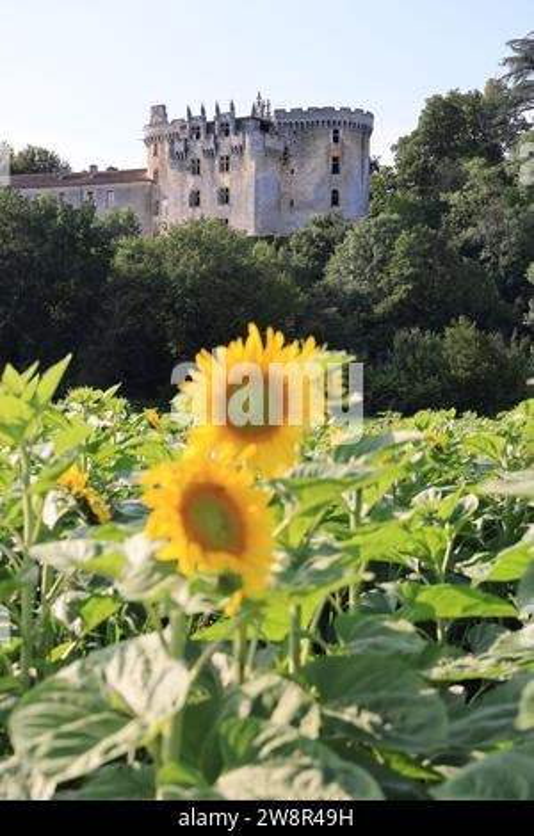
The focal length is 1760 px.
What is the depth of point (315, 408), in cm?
235.9
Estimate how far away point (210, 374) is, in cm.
234.1
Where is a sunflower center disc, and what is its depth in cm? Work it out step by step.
Pixel: (214, 520)
Endpoints: (196, 491), (234, 550)
Size in the image = sqrt((234 - 196)^2 + (550 - 491)^2) = 70 px
True size ≈ 8.2 cm
Distance = focal length * true size / size in the image = 1760 * 8.2 / 70 = 206.2 cm
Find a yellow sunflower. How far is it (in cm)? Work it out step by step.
Pixel: (210, 520)
Endpoints: (153, 468), (271, 573)
Size in the image = sqrt((271 - 153)^2 + (573 - 468)^2) = 158 px
True size ≈ 18.6 cm
Distance = focal length * true size / size in the image = 1760 * 18.6 / 158 = 207.2 cm
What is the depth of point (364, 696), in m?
2.184
